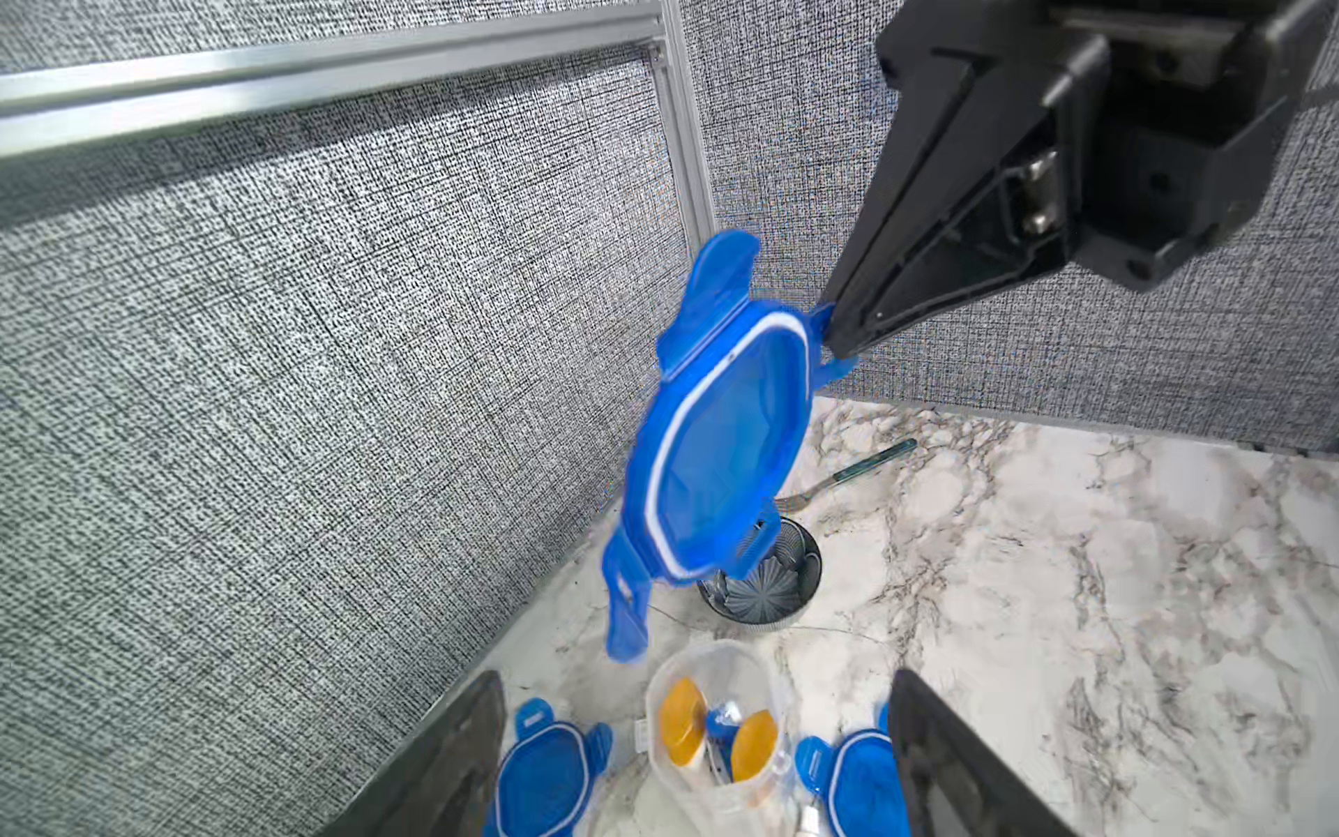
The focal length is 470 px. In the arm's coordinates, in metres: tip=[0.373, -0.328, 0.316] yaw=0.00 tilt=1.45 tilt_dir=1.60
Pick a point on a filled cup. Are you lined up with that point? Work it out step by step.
Filled cup: at (713, 731)
Going straight down, the gripper lands: below the picture
Offset right in the picture ≈ -0.022 m
Offset up in the picture ≈ 0.070 m
Picture right, in the arm's axes = (cos(yaw), sin(yaw)) = (cos(0.00), sin(0.00)) = (1.000, 0.000)
Picture up, in the arm's axes = (-sin(yaw), cos(yaw)) = (0.000, 1.000)
Move = offset right × picture right + offset up × picture up = -0.022 × (1.000, 0.000) + 0.070 × (0.000, 1.000) = (-0.022, 0.070) m
Target = tip + move = (0.373, -0.328) + (-0.022, 0.070) = (0.351, -0.258) m
Length of the move = √((-0.022)² + 0.070²) = 0.073 m
Lined up (within 0.02 m)? 0.073 ≥ 0.02, so no
